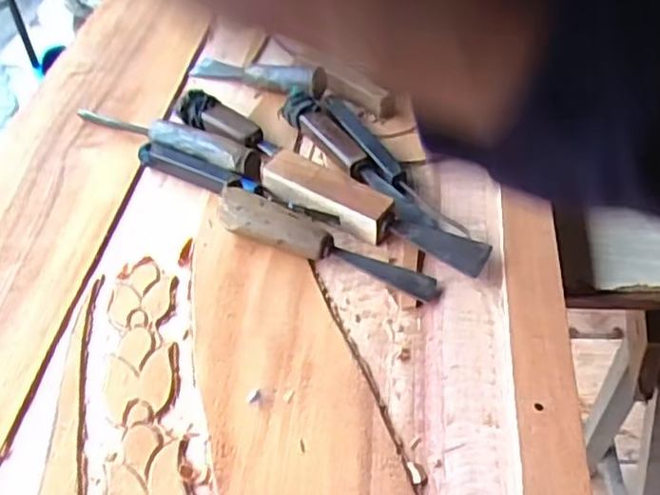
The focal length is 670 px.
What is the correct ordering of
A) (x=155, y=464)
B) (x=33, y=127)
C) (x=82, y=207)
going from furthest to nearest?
(x=33, y=127), (x=82, y=207), (x=155, y=464)

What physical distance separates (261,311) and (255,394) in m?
0.077

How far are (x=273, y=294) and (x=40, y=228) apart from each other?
238 millimetres

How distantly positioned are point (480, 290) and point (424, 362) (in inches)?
3.18

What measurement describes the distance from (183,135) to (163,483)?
1.129 ft

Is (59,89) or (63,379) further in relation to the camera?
(59,89)

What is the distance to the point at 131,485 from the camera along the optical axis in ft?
1.503

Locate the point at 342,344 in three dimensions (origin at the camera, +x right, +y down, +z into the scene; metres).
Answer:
(0.010, 0.074, 0.519)

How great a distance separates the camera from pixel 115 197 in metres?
0.655

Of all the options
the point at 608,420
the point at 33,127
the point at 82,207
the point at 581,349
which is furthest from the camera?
the point at 581,349

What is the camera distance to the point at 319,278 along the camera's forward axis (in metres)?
0.569

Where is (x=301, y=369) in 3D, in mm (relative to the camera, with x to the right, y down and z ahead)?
(-21, 91, 503)

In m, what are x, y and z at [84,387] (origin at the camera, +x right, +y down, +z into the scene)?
(-0.187, 0.107, 0.514)

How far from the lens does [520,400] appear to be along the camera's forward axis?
472 millimetres

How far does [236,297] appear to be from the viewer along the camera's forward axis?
56.0cm

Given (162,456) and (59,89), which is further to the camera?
(59,89)

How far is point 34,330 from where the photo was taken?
551 mm

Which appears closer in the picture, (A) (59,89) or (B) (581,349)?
(A) (59,89)

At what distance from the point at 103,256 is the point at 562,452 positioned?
41.1 cm

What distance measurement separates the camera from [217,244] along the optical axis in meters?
0.602

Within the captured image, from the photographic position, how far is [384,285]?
55.3 centimetres

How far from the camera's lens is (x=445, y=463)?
0.452 meters

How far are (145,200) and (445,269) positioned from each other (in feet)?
0.980
